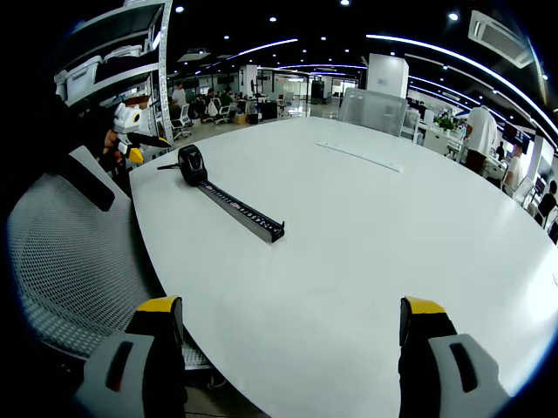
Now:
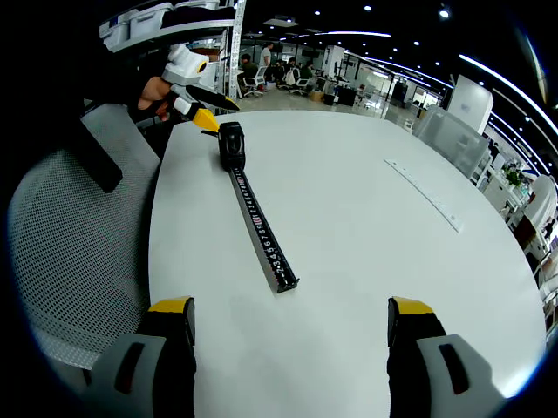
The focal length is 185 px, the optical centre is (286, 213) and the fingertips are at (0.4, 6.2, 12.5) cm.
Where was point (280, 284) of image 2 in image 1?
[272, 234]
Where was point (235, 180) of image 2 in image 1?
[205, 189]
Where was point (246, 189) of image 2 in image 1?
[216, 190]
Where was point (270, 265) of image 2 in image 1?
[259, 226]
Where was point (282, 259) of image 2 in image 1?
[265, 218]
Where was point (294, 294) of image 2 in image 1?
[284, 240]
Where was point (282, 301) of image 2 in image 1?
[278, 247]
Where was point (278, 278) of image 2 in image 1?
[269, 230]
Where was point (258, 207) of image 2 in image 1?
[231, 197]
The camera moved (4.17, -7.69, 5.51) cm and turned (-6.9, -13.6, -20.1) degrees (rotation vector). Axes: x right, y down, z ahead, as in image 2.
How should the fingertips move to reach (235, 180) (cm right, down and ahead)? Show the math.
In image 1: (205, 189)
Lens distortion: too large to triangulate
Depth by eye ~ 31.0 cm
Right of the camera ~ -8.8 cm
Down from the camera ~ -5.8 cm
From the fingertips = (right, down, depth) - fingertips = (-8.8, -5.8, 31.0) - (0.4, 6.2, 12.5) = (-9.2, -12.0, 18.5) cm
Is that point where the fingertips would close? no
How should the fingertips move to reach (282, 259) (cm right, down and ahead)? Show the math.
In image 1: (265, 218)
Lens distortion: small
Corrected for the turn = (265, 218) rotated by (6.9, 13.6, 20.1) degrees = (312, 196)
Disparity in y = 196 - 259 = -63 px
Pixels from centre = 196 - 213 = -17 px
Depth = (focal length * move down - pixels from centre * move ahead) / disparity = (185 * (-7.69) - (-17) * 5.51) / (-63) = (-1422.65 - (-93.67)) / (-63) = -1328.98 / (-63) = 21.1 cm
Right of the camera = (x - centre x) * depth / focal length = (282 - 286) * 21.1 / 185 = -0.5 cm
Down from the camera = (y - centre y) * depth / focal length = (259 - 213) * 21.1 / 185 = 5.2 cm
From the fingertips = (right, down, depth) - fingertips = (-0.5, 5.2, 21.1) - (0.4, 6.2, 12.5) = (-0.9, -1.0, 8.6) cm
Is that point where the fingertips would close? no
